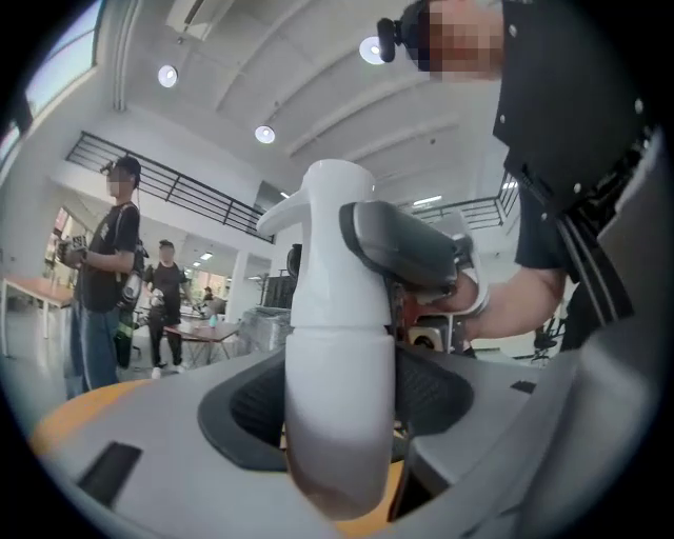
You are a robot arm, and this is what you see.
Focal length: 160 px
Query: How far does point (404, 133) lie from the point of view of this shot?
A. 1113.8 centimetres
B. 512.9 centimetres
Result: B. 512.9 centimetres
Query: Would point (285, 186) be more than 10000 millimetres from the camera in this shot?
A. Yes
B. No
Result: B. No
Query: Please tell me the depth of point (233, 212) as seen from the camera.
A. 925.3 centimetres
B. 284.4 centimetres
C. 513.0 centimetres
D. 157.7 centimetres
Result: C. 513.0 centimetres
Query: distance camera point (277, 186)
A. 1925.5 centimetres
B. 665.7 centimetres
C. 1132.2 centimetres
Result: B. 665.7 centimetres
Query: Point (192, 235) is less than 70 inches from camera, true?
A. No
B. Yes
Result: A. No
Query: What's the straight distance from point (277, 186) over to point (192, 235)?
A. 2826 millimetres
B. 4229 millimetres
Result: B. 4229 millimetres
